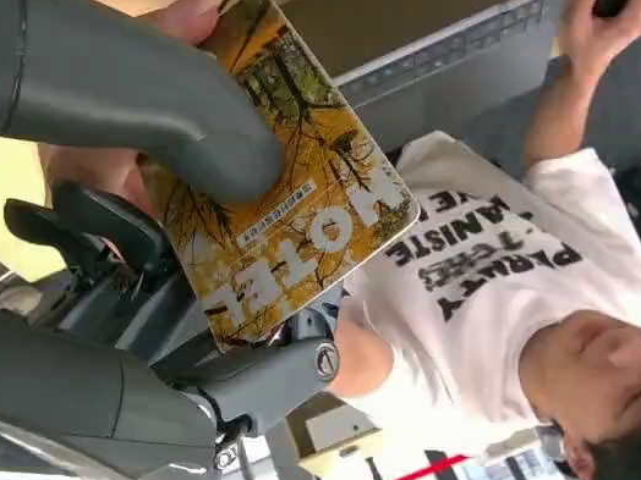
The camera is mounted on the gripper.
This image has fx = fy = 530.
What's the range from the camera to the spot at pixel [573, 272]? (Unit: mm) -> The camera is 710 mm from the spot at pixel [573, 272].
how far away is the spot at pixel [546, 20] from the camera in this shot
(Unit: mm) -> Roughly 582 mm from the viewpoint.
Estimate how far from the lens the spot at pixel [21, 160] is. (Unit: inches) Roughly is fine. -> It's roughly 19 in from the lens.
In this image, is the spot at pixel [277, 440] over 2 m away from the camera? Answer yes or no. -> yes
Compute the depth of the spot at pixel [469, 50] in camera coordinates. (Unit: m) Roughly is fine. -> Roughly 0.58 m.
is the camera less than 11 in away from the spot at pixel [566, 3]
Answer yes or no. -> no
